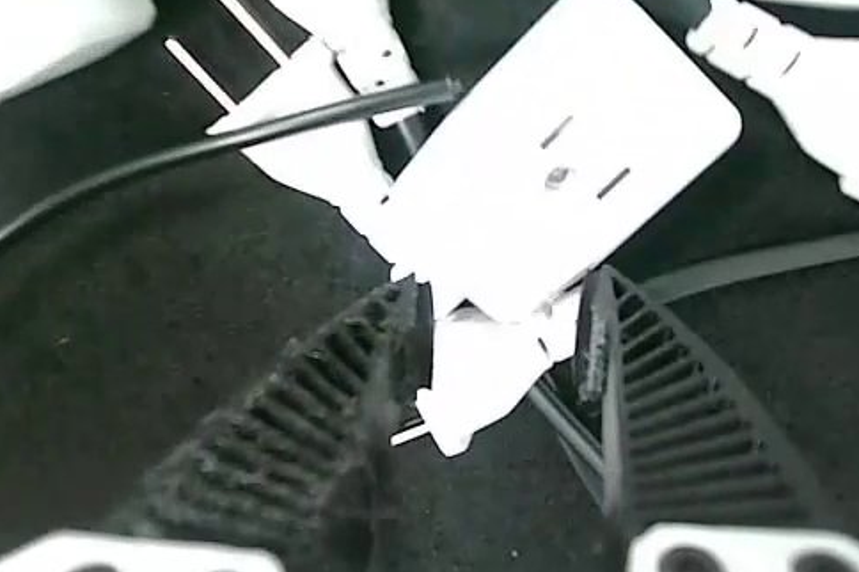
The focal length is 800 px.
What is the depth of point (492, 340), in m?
0.128
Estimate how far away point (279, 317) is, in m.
0.150
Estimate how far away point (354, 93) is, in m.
0.126
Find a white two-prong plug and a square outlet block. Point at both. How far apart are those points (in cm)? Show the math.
White two-prong plug: at (467, 391), depth ≈ 13.0 cm
Square outlet block: at (558, 162), depth ≈ 11.3 cm
Gap in the image plane ≈ 3.9 cm
Depth gap = 13.0 - 11.3 = 1.7 cm
Distance = sqrt(gap in the image plane^2 + depth gap^2) = sqrt(3.9^2 + 1.7^2) = 4.3 cm
